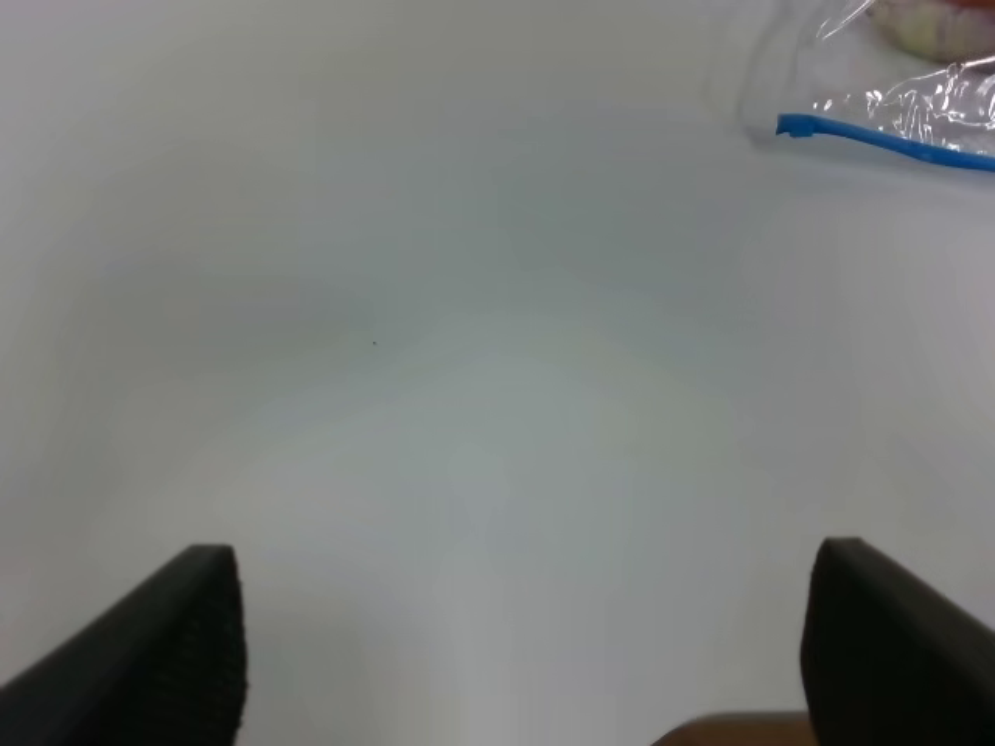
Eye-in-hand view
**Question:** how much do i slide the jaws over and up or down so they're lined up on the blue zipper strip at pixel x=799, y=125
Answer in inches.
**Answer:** 6 in right / 0 in up

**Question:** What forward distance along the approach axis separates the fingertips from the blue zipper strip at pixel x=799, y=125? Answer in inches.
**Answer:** approximately 15 in

